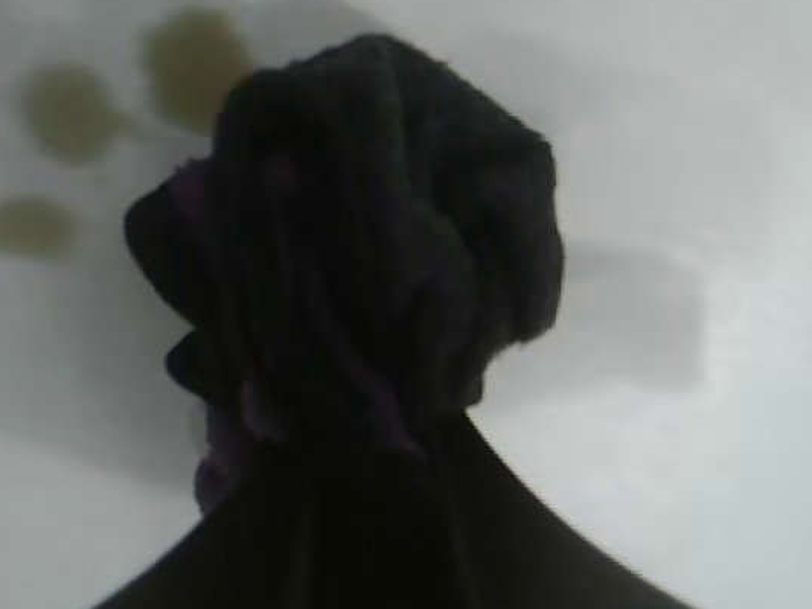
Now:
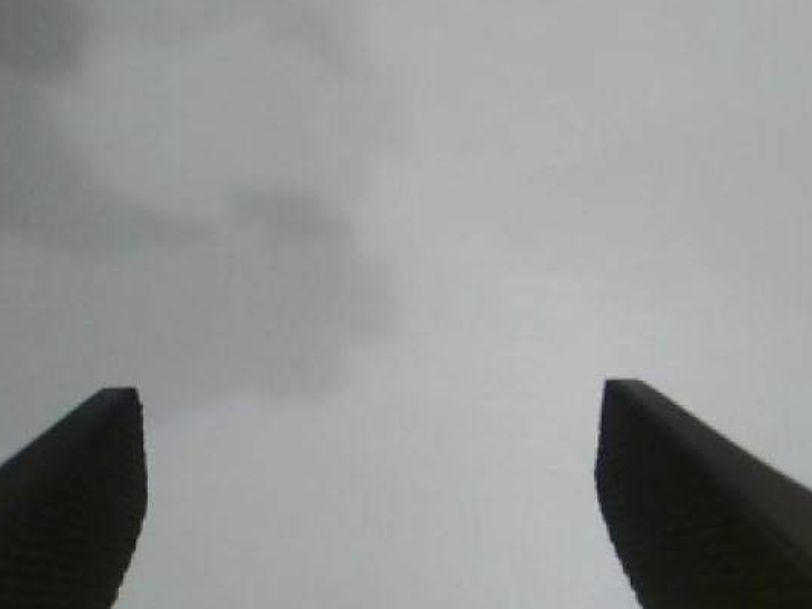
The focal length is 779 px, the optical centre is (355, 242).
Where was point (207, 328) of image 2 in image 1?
out of view
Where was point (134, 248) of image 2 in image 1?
out of view
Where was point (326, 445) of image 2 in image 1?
out of view
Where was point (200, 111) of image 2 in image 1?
out of view
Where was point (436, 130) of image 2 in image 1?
out of view
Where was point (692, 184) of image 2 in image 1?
out of view
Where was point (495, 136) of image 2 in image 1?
out of view
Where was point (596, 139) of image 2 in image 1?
out of view
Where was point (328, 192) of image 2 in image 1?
out of view
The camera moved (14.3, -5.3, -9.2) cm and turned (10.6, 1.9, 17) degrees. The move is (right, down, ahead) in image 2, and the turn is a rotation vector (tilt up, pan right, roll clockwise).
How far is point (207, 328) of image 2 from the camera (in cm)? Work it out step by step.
Same point in image 1: out of view, so can't triangulate
Estimated depth: about 23.5 cm
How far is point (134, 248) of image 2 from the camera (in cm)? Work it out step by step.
Same point in image 1: out of view, so can't triangulate
Estimated depth: about 23.3 cm
